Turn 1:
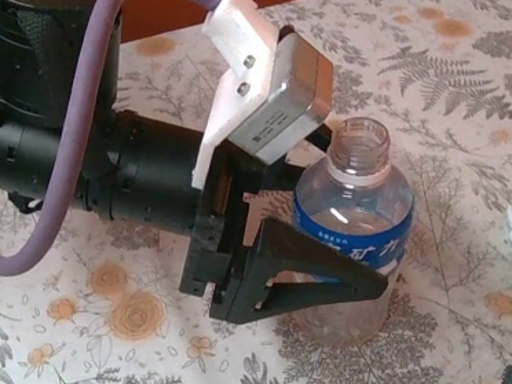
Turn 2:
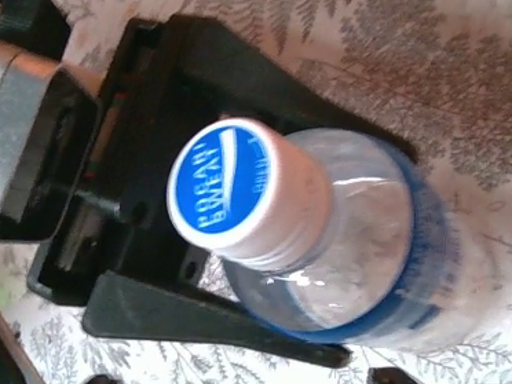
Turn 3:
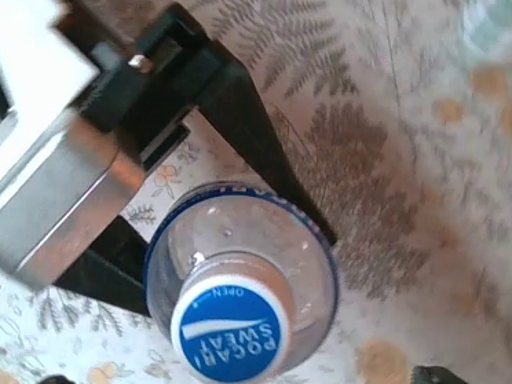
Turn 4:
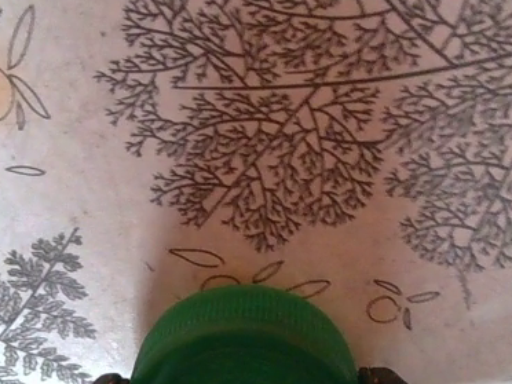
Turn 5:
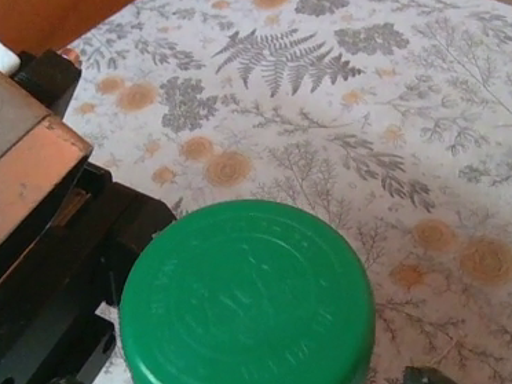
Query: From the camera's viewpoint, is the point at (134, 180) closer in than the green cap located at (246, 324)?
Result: No
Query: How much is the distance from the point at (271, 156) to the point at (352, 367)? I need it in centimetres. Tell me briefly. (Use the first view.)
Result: Somewhere around 17.5 centimetres.
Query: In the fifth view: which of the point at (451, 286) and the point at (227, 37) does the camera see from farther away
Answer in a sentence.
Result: The more distant is the point at (227, 37).
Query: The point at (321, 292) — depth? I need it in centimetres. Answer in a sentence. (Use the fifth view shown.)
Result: The camera is 7.8 centimetres from the point at (321, 292).
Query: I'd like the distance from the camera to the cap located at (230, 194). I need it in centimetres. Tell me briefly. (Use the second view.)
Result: 11.2 centimetres or so.
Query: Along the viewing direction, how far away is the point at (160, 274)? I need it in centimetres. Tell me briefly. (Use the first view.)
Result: About 39.4 centimetres.
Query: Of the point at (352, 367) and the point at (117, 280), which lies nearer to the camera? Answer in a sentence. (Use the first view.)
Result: I'd say the point at (352, 367).
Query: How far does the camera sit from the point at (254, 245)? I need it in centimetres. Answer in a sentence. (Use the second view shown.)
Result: The camera is 11.2 centimetres from the point at (254, 245).
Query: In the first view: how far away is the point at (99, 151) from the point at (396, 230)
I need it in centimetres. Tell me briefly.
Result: approx 14.9 centimetres
